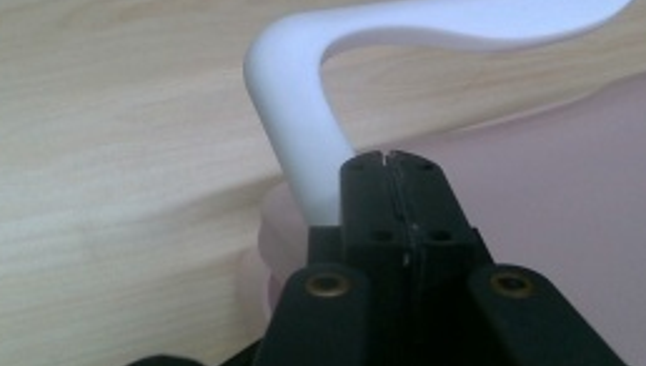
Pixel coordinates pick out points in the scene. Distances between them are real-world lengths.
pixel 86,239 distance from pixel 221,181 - 82 millimeters
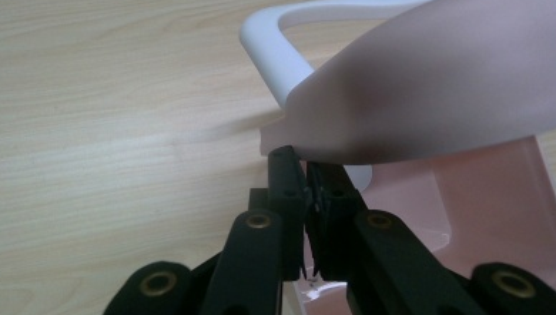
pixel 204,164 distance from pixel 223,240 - 80 millimeters
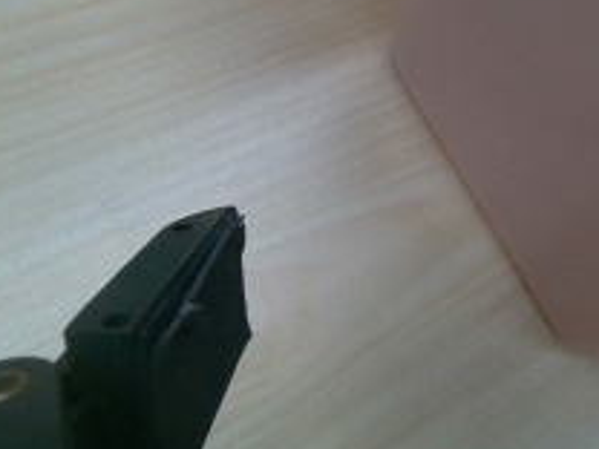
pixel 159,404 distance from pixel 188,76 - 161 millimeters
